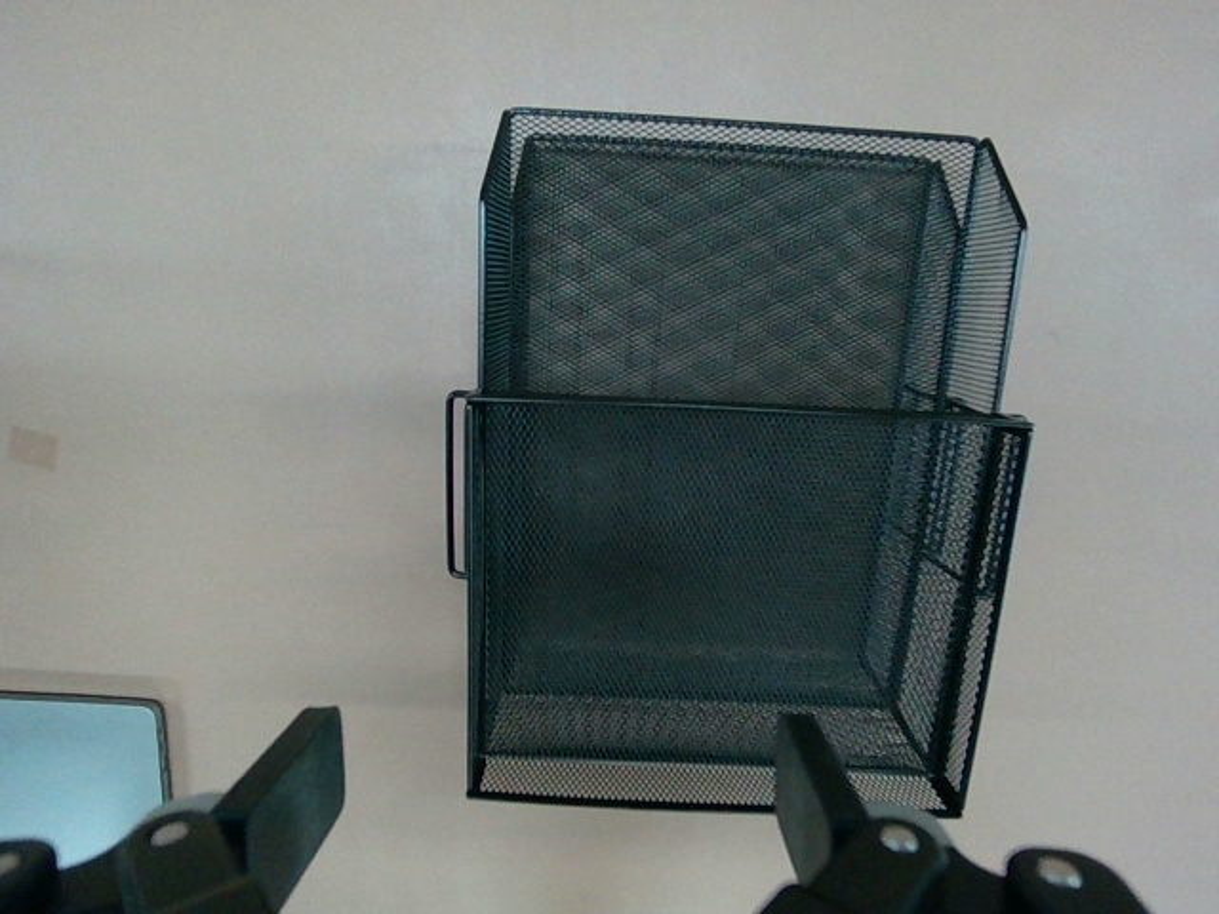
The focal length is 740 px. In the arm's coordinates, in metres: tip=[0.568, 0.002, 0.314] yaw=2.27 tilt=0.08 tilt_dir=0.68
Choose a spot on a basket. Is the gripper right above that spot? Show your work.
Basket: pixel (747, 467)
Going straight down, the gripper lands at: (593, 458)
Error right in the image: about 0.098 m
Error up in the image: about -0.008 m
Image right, in the arm's axes = (cos(yaw), sin(yaw)) = (cos(2.27), sin(2.27)) = (-0.644, 0.765)
Image up, in the arm's axes = (-sin(yaw), cos(yaw)) = (-0.765, -0.644)
Move = error right * image right + error up * image up = 0.098 * (-0.644, 0.765) + (-0.008) * (-0.765, -0.644) = (-0.057, 0.080) m
Target = tip + move = (0.568, 0.002) + (-0.057, 0.080) = (0.511, 0.082) m
Distance to move = sqrt((-0.057)^2 + 0.080^2) = 0.098 m
Lined up (within 0.02 m)? 0.098 >= 0.02, so no
